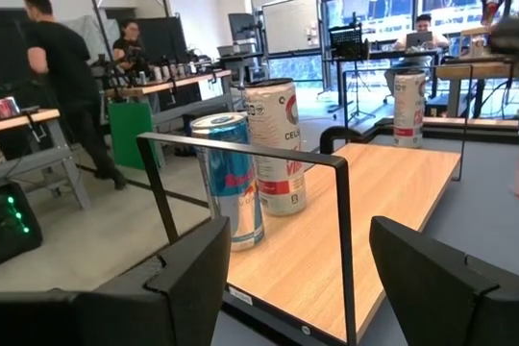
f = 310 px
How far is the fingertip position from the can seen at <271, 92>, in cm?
about 23 cm
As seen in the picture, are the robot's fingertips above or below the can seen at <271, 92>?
below
